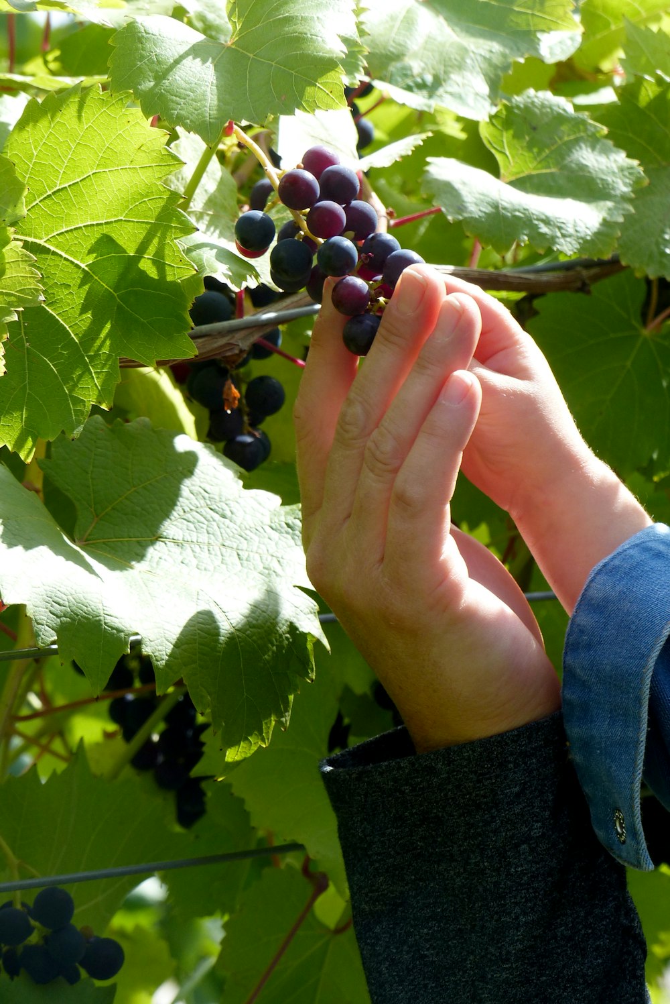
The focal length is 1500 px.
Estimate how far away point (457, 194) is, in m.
0.695
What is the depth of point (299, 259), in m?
0.572
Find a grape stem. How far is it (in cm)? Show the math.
Position in the image: (271, 176)
Edges: (236, 123), (317, 243)
Apparent span = √((317 - 236)² + (243 - 123)²) = 145 px
Physical span ≈ 5.8 cm
Distance from the camera = focal length · physical span / apparent span = 1500 · 5.8 / 145 = 60.0 cm
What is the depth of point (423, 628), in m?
0.534
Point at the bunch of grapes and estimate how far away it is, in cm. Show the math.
Position in the image: (327, 242)
Edges: (281, 176), (379, 322)
Apparent span = √((379 - 281)² + (322 - 176)²) = 176 px
Physical span ≈ 6.8 cm
Distance from the camera = focal length · physical span / apparent span = 1500 · 6.8 / 176 = 58.0 cm
